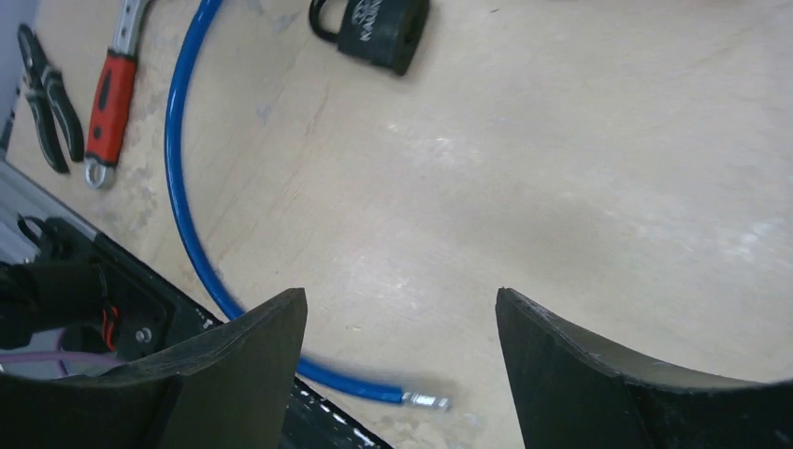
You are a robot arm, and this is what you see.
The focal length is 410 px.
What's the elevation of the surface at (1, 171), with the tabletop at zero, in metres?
About 0.00 m.
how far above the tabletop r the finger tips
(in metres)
About 0.13 m.
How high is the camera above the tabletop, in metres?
About 0.26 m.
